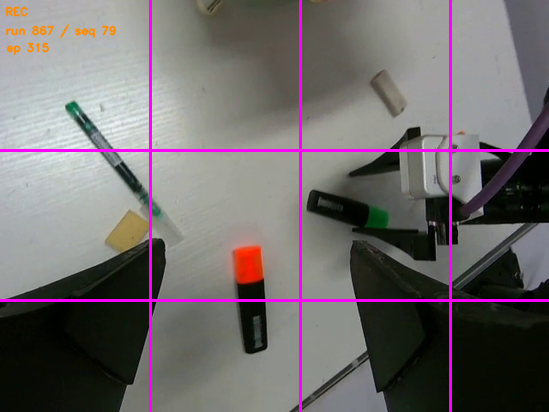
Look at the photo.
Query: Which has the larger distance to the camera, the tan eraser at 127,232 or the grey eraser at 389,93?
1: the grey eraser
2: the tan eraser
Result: 1
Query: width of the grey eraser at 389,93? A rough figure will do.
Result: 1 inch.
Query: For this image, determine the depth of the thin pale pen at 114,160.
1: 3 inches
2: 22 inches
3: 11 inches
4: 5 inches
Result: 3
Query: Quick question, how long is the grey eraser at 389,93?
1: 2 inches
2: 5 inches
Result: 1
